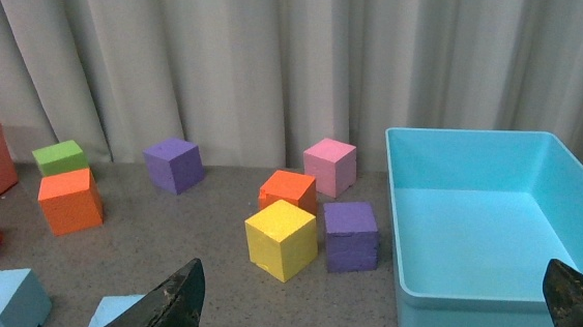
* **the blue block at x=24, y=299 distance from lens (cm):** 40.3
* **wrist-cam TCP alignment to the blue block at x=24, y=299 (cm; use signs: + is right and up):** (-31.3, -23.7)
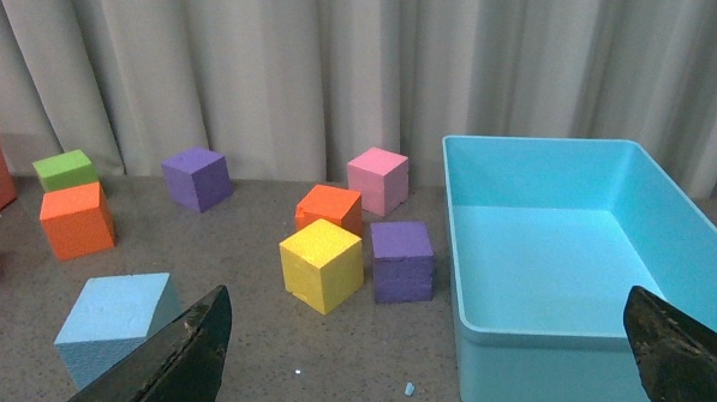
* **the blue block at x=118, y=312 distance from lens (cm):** 33.5
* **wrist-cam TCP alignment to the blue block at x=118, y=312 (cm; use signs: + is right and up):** (-19.2, -17.2)
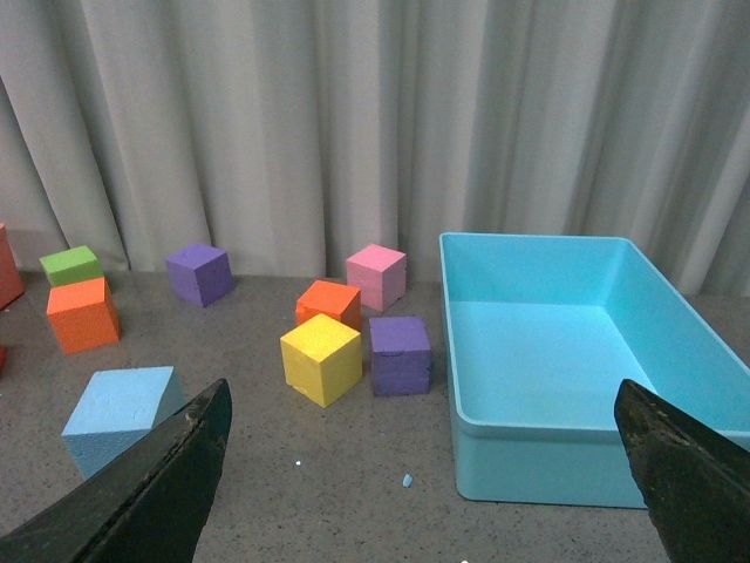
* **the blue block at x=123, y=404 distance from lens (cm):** 33.6
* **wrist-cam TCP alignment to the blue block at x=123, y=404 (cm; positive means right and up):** (-19.2, -17.2)
